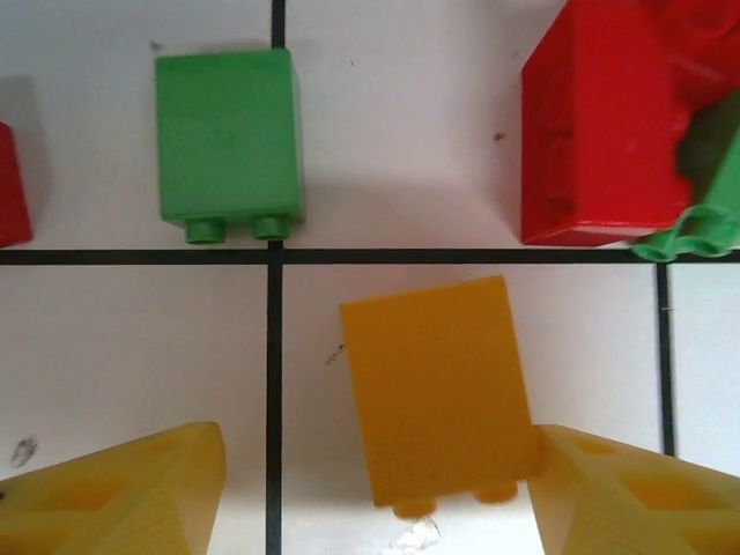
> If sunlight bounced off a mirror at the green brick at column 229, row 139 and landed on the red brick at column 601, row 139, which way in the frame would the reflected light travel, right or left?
right
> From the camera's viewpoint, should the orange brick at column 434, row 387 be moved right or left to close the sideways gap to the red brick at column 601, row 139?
right
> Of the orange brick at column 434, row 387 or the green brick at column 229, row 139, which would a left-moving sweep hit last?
the green brick
